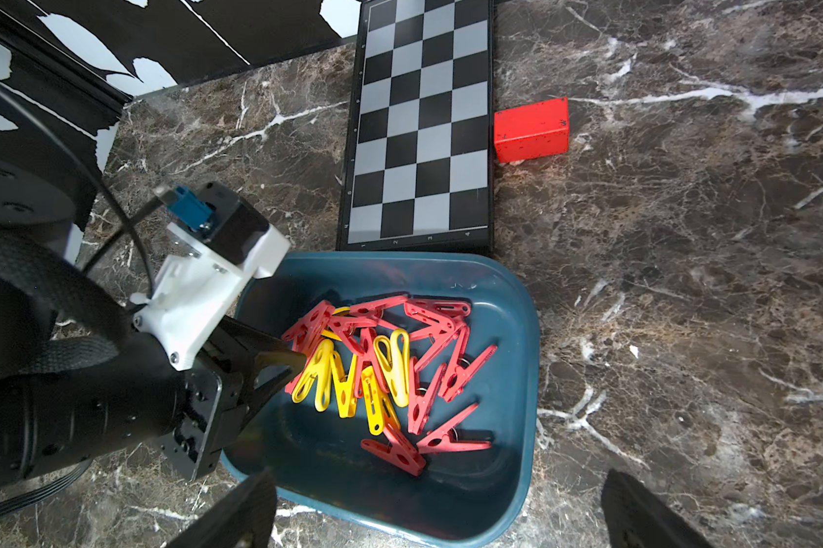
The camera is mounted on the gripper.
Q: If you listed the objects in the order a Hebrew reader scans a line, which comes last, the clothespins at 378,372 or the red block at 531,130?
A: the clothespins
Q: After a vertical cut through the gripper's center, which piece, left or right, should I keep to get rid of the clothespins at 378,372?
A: right
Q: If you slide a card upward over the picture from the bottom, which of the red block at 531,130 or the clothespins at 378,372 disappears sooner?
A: the clothespins
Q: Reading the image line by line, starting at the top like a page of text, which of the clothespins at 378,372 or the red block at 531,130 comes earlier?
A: the red block
